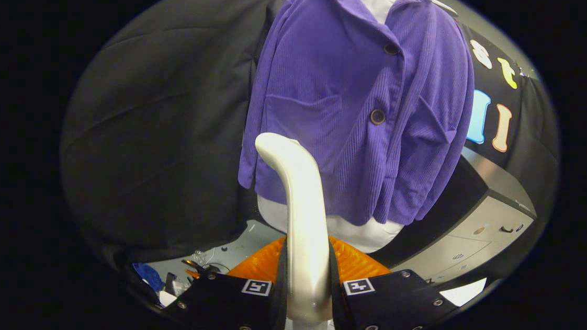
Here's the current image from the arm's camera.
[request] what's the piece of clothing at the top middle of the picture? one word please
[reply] jacket
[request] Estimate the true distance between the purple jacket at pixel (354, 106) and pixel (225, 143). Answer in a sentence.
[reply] Measured point to point, the purple jacket at pixel (354, 106) and pixel (225, 143) are 69.5 centimeters apart.
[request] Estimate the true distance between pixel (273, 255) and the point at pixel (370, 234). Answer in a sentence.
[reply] distance from pixel (273, 255) to the point at pixel (370, 234) is roughly 21.8 centimeters
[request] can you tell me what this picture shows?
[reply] a wide-angle view from a gripper holding a curved white object in front of a purple corduroy jacket, with black cloth behind and some colourful letters on the right.
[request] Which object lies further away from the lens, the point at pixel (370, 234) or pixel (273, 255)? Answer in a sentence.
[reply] Of the point at pixel (370, 234) and pixel (273, 255), the more remote from the camera is the point at pixel (370, 234).
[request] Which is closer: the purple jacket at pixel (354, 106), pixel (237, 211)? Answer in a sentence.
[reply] Between the purple jacket at pixel (354, 106) and pixel (237, 211), the one that comes first in depth is the purple jacket at pixel (354, 106).
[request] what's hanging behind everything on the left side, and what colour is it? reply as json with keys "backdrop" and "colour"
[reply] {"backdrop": "cloth", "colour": "black"}
